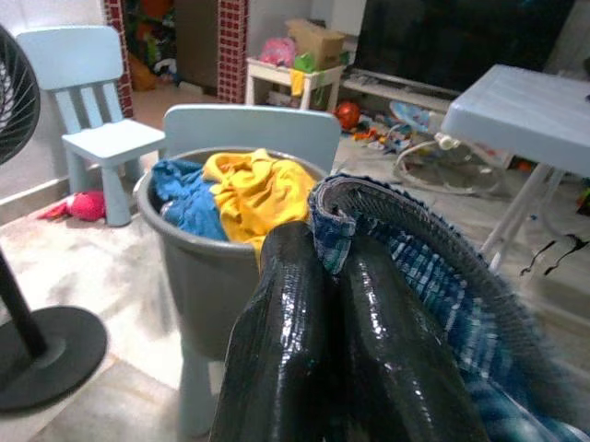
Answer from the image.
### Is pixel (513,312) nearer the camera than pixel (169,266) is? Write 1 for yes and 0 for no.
1

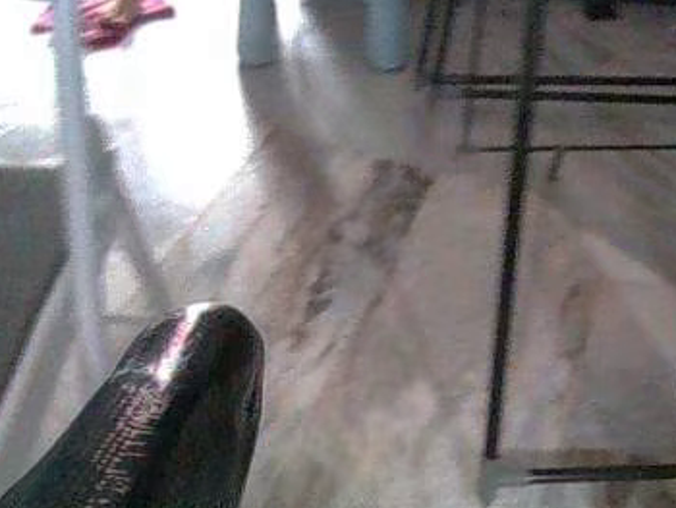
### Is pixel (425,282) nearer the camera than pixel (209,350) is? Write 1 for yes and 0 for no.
0

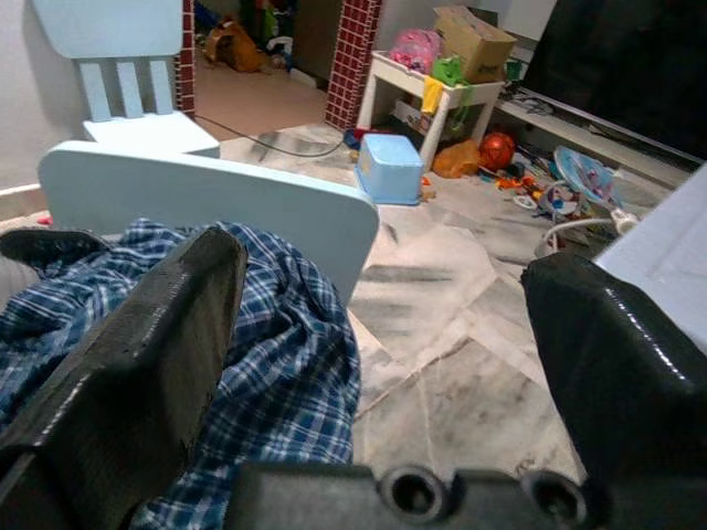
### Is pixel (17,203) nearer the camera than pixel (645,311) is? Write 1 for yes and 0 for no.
0

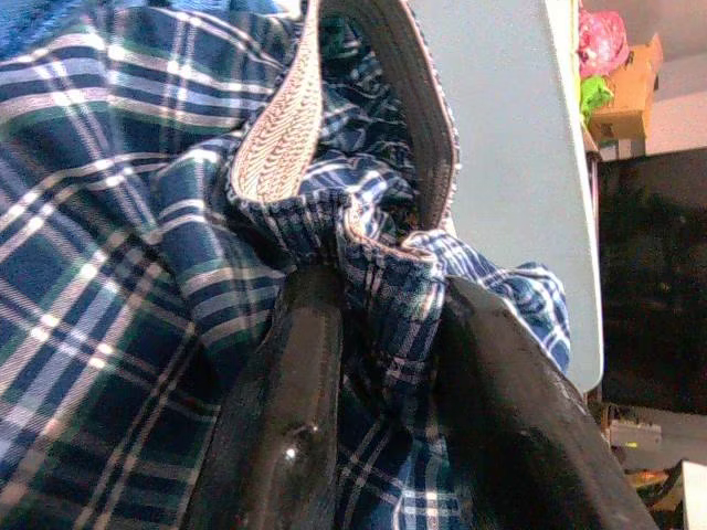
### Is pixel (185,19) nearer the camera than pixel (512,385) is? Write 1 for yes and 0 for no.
0

